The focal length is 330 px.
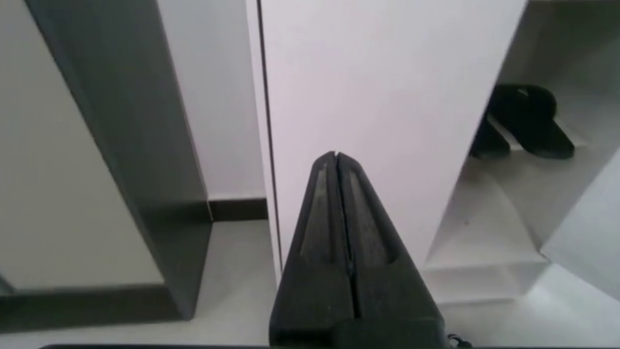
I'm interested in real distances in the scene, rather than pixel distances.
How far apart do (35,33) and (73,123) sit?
0.303 feet

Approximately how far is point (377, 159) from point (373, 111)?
2.73 inches

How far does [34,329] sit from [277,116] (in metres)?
0.685

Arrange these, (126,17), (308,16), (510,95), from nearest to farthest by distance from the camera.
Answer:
(308,16)
(126,17)
(510,95)

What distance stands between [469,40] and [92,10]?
39.5cm

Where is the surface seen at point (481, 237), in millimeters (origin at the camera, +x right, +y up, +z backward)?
(333, -122, -634)

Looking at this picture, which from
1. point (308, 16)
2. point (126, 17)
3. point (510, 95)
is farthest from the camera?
point (510, 95)

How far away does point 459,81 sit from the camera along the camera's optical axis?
1.152ft

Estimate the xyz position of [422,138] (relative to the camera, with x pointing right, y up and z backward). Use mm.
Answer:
(135, 43, -396)

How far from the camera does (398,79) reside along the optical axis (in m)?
0.344

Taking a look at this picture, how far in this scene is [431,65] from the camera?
13.23 inches

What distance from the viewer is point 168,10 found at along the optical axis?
1.778 feet

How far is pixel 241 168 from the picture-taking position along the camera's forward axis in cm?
76.3

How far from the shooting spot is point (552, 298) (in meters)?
0.697

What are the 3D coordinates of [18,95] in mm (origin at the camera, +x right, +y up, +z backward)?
(-289, 78, -323)

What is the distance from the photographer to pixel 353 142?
39.0 cm

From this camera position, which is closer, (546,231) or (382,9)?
(382,9)

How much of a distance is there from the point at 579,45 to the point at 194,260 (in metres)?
0.790

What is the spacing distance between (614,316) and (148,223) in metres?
0.918

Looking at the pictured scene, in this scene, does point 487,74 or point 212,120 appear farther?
point 212,120

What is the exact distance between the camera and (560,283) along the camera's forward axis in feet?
2.366

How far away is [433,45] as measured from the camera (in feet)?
1.059

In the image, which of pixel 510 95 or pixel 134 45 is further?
pixel 510 95
